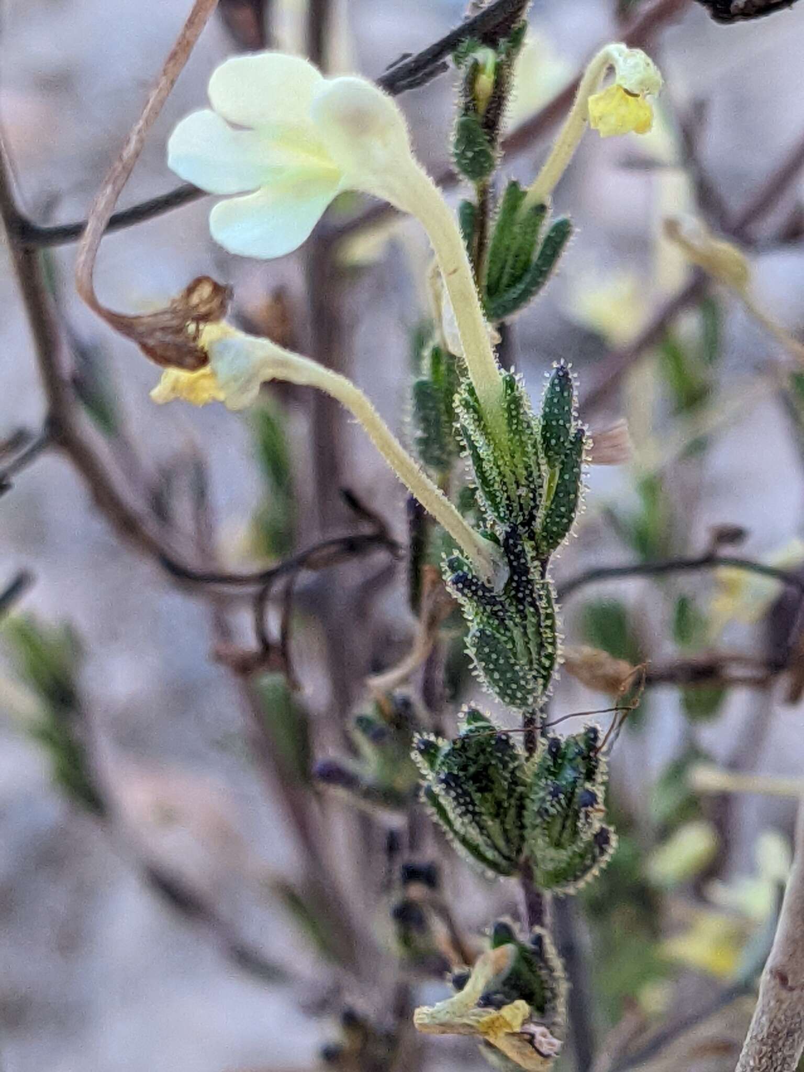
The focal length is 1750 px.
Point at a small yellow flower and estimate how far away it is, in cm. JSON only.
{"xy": [286, 366], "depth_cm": 11.4}
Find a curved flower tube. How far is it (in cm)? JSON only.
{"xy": [313, 170], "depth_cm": 11.2}
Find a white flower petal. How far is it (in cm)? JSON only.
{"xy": [274, 214], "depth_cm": 10.9}
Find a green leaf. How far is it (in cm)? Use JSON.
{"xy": [503, 236], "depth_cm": 11.7}
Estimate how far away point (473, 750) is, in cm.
11.4
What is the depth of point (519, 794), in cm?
11.5
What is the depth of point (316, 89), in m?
0.107
